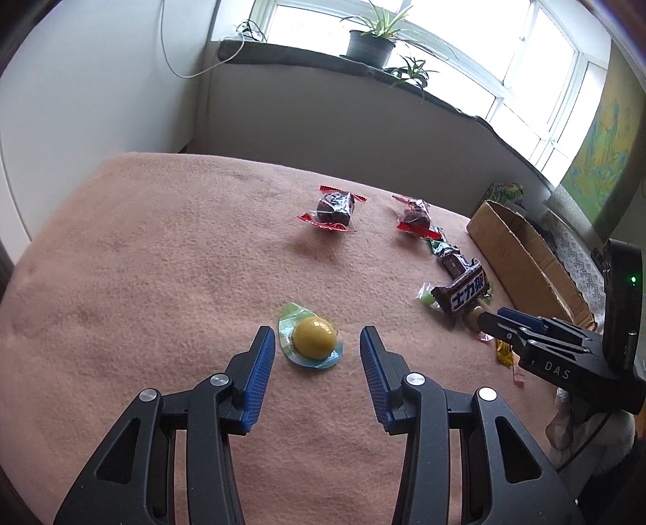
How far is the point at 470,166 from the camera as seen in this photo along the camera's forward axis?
2.470ft

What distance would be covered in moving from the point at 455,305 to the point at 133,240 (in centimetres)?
29.7

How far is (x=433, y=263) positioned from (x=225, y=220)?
22.7 cm

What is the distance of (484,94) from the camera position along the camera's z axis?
1.098 metres

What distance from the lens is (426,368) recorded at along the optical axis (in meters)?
0.167

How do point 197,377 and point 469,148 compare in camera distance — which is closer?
point 197,377

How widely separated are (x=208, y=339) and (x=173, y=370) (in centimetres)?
3.1

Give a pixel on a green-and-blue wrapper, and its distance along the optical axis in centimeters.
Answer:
(313,339), 14.5 centimeters

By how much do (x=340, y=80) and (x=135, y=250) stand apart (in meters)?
0.665

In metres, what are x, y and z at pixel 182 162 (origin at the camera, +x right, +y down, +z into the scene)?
(-0.178, -0.139, 0.269)

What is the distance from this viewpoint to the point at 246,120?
2.013 ft

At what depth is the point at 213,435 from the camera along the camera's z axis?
2.05 inches

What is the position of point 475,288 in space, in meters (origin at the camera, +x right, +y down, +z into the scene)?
(0.155, 0.019, 0.211)

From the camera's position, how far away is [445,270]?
263mm

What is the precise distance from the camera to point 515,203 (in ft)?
2.484

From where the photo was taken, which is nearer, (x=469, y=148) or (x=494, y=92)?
(x=469, y=148)

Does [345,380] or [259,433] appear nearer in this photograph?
[259,433]

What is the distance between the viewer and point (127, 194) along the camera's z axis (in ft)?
0.678
